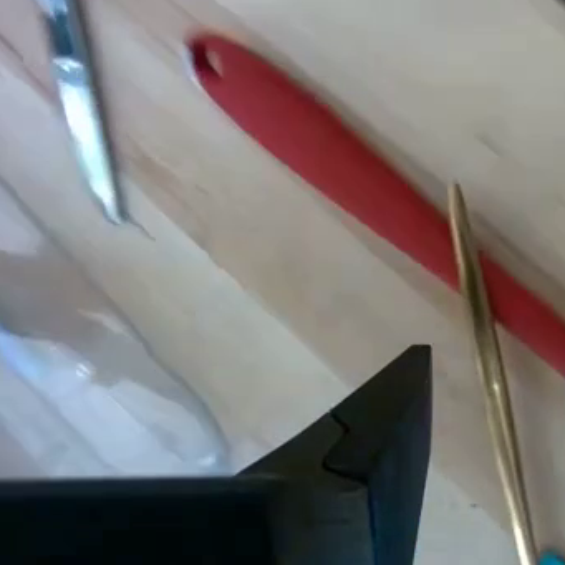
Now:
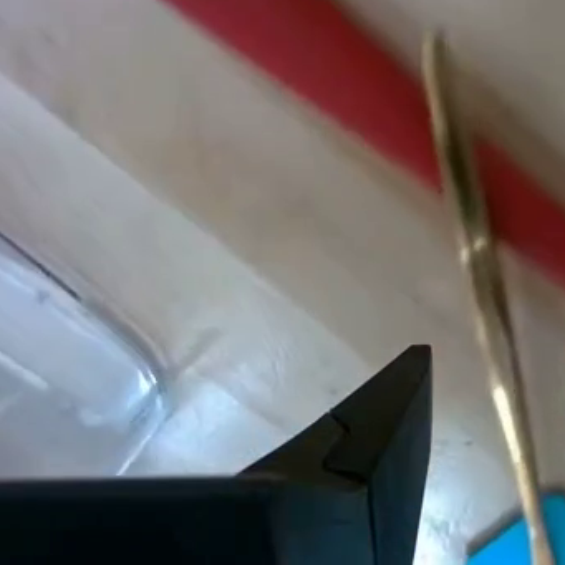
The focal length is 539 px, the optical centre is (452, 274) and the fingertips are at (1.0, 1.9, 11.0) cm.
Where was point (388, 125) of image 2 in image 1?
[425, 247]
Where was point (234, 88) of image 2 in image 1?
[323, 224]
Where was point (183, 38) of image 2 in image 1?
[294, 191]
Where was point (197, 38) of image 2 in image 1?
[303, 191]
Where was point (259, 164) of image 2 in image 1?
[333, 277]
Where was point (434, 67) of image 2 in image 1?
[456, 204]
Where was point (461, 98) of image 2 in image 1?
[472, 228]
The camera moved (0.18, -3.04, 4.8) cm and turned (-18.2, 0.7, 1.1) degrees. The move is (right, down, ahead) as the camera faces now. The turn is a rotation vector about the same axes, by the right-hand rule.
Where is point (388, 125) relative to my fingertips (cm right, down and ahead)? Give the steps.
Match in image 1: (425, 247)
Lens distortion: small
With the camera's turn undone = (425, 247) rotated by (18.2, -0.7, -1.1) degrees = (414, 67)
Parallax in y = 67 − 125 = -58 px
Pixels from centre = 67 − 274 = -207 px
Depth = (focal length × move down − pixels from centre × move ahead) ÷ parallax = (539 × (-3.04) − (-207) × 4.8) ÷ (-58) = (-1638.56 − (-993.6)) ÷ (-58) = -644.96 ÷ (-58) = 11.1 cm
Right of the camera = (x − centre x) × depth ÷ focal length = (388 − 452) × 11.1 ÷ 539 = -1.3 cm
Down from the camera = (y − centre y) × depth ÷ focal length = (125 − 274) × 11.1 ÷ 539 = -3.1 cm
From the fingertips = (right, down, depth) − fingertips = (-1.3, -3.1, 11.1) − (1.0, 1.9, 11.0) = (-2.3, -5.0, 0.1) cm
Between the fingers? no
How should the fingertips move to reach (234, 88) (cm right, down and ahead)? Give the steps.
Match in image 1: (323, 224)
Lens distortion: small
With the camera's turn undone = (323, 224) rotated by (18.2, -0.7, -1.1) degrees = (302, 42)
Parallax in x = 302 − 234 = 68 px
Pixels from centre = 302 − 452 = -150 px
Depth = (focal length × move right − pixels from centre × move ahead) ÷ parallax = (539 × 0.18 − (-150) × 4.8) ÷ 68 = (97.02 − (-720)) ÷ 68 = 817.02 ÷ 68 = 12.0 cm
Right of the camera = (x − centre x) × depth ÷ focal length = (234 − 452) × 12.0 ÷ 539 = -4.9 cm
Down from the camera = (y − centre y) × depth ÷ focal length = (88 − 274) × 12.0 ÷ 539 = -4.1 cm
From the fingertips = (right, down, depth) − fingertips = (-4.9, -4.1, 12.0) − (1.0, 1.9, 11.0) = (-5.9, -6.0, 1.0) cm
Between the fingers? no
